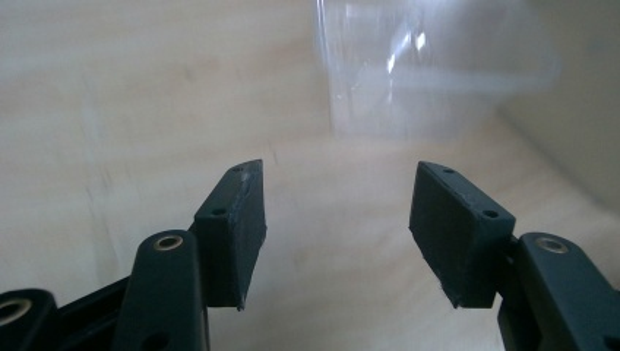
Distance of point <325, 278> from the lens?
A. 11 inches
B. 32 inches
C. 19 inches
D. 6 inches
D
Compute the depth difference, point <475, 98> minus point <595, 65>.
A. 2 inches
B. 5 inches
A
how far is point <585, 100> from point <120, 119> in real life
A. 10 inches
B. 5 inches
A
Give an estimate of the distance between point <595, 65> and point <22, 185>.
A. 12 inches
B. 6 inches
A
camera to point <404, 152> distance pls
A. 4 inches
B. 14 inches
C. 8 inches
D. 2 inches
C
Work out how far point <325, 278> is from point <475, 98>.
A. 3 inches
B. 6 inches
B
What depth does the camera see point <585, 100> at?
A. 12 inches
B. 7 inches
C. 23 inches
B
